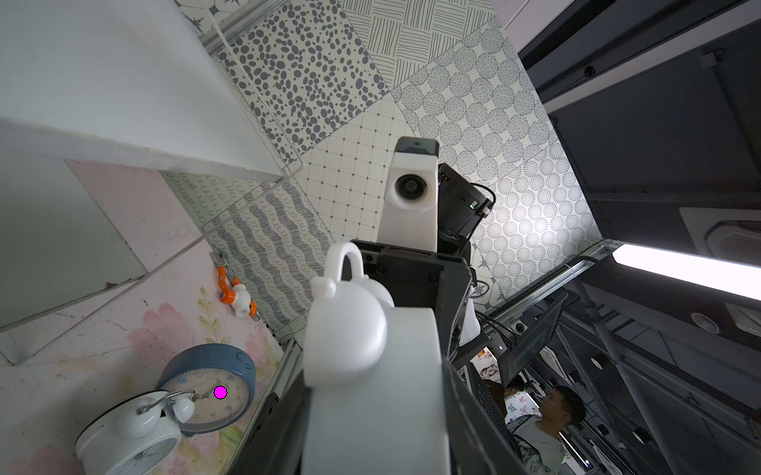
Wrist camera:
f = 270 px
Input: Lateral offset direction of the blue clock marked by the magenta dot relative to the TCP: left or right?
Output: Left
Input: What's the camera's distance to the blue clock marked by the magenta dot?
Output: About 0.379 metres
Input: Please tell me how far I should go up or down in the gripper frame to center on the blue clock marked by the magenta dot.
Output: Down: 0.275 metres
